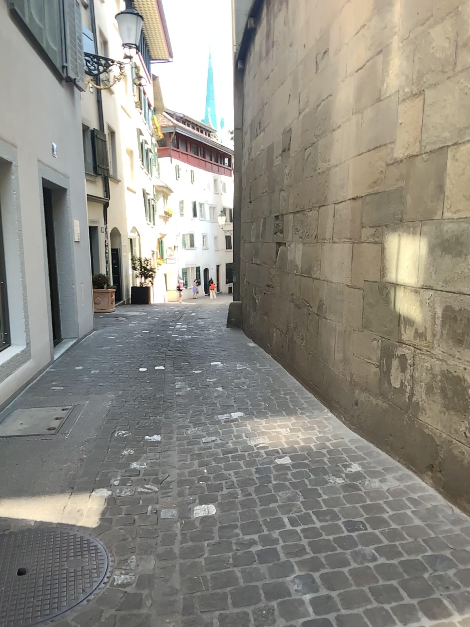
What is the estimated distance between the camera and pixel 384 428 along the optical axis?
317cm

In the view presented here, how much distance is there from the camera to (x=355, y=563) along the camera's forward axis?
212 centimetres

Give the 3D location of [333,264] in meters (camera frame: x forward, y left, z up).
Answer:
(3.95, -0.74, 0.36)

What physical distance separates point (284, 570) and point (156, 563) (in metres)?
0.54

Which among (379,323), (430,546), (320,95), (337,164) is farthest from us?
(320,95)

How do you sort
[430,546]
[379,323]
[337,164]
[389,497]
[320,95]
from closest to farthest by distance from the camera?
1. [430,546]
2. [389,497]
3. [379,323]
4. [337,164]
5. [320,95]

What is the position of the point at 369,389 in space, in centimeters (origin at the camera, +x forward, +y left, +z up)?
(336, -86, -50)

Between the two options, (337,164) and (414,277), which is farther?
(337,164)

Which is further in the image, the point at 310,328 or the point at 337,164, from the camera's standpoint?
the point at 310,328

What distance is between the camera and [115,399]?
452 cm

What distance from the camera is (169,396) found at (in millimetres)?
4598

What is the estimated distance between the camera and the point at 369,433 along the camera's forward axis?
335cm

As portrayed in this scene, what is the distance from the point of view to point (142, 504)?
2.69 meters

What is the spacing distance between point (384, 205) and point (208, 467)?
189cm

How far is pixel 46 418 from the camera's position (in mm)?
3957

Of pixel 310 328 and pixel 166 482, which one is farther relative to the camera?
pixel 310 328

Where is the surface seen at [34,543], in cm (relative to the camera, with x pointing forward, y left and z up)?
(235, 91, -105)

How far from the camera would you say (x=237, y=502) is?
8.76ft

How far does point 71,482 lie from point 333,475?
147cm

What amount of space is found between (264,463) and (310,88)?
3.28 m

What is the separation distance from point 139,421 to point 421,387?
2.12 m

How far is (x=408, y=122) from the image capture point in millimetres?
2838

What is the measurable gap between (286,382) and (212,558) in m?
2.76
